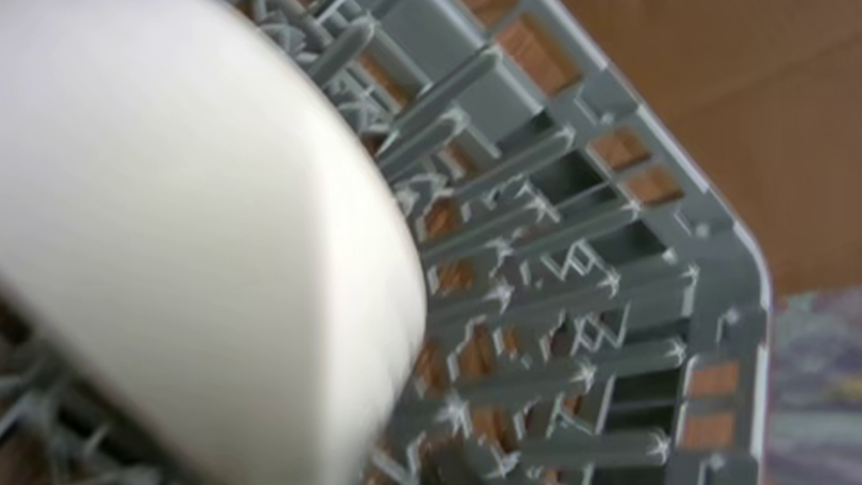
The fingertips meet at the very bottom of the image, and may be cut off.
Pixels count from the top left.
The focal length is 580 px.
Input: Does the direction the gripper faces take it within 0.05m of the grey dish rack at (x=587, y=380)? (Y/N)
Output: N.
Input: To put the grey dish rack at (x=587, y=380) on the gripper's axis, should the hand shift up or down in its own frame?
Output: down
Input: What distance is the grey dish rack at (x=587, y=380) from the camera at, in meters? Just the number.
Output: 0.233
